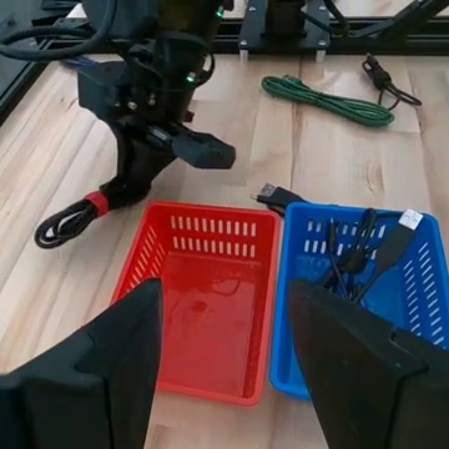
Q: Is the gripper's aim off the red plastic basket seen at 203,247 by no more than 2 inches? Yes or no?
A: no
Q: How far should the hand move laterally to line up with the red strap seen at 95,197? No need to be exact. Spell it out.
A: left by four inches
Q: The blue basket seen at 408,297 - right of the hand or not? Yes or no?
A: yes
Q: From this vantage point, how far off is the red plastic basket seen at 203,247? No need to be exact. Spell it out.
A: fifteen inches
